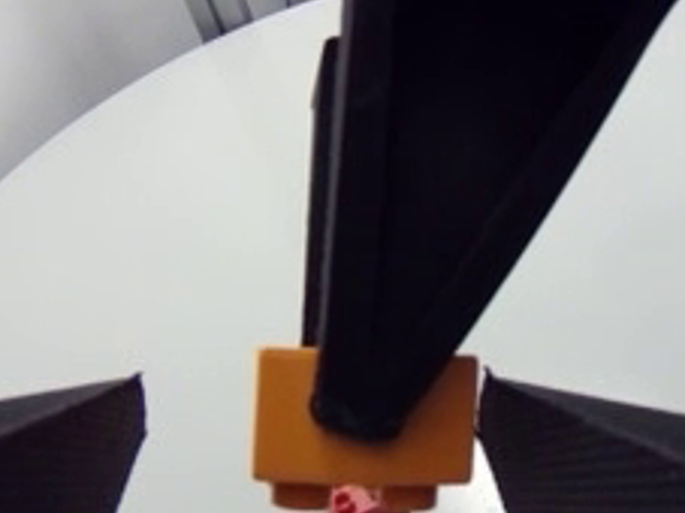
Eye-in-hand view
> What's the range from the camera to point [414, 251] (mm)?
87 mm, roughly.
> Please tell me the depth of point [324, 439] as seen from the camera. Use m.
Looks like 0.093 m.
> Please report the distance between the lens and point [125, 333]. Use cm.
Estimated at 44.1 cm.
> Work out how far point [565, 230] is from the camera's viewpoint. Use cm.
Depth: 39.0 cm.
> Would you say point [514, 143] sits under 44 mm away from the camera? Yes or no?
no
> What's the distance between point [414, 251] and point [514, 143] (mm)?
Estimated: 19 mm.
